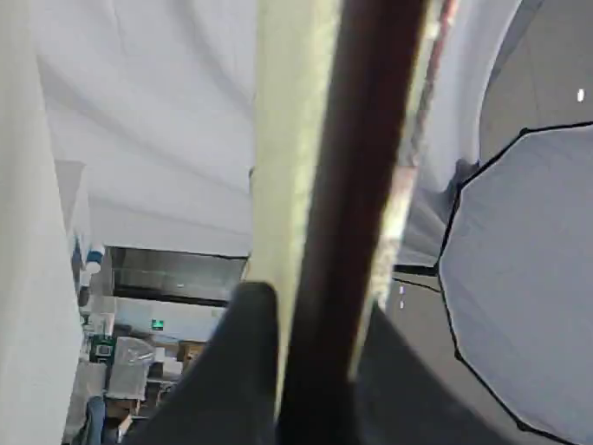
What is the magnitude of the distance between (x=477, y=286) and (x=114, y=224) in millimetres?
966

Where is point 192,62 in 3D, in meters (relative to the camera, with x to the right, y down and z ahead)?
(-0.208, -0.316, 1.526)

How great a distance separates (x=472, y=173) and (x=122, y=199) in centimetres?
93.7

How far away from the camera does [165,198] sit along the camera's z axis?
6.268 ft

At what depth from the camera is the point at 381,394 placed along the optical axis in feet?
0.283

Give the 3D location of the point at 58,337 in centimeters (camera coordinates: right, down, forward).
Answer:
(-19.2, 9.2, 64.2)

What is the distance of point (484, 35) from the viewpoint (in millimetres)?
1612

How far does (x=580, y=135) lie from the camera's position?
2.119m

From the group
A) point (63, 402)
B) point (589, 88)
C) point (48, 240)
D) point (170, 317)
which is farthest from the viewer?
point (170, 317)

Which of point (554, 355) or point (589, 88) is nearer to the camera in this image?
point (554, 355)

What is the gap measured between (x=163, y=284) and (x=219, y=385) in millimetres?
5704

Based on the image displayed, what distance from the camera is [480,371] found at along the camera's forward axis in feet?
6.905

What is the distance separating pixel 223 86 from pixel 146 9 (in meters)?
0.255

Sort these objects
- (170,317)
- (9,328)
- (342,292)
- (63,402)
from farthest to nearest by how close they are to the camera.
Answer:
(170,317)
(63,402)
(9,328)
(342,292)

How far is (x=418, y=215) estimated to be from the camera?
2156 mm

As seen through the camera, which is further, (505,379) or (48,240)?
(505,379)

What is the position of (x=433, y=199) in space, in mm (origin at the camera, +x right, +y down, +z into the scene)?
(377, -63, 2150)

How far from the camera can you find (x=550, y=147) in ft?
6.950

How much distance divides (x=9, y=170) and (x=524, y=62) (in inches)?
197.78

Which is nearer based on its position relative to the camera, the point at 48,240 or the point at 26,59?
the point at 26,59

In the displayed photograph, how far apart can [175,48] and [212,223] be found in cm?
64.8

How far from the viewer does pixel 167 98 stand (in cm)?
160.1

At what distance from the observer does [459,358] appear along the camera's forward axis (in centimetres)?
211.5
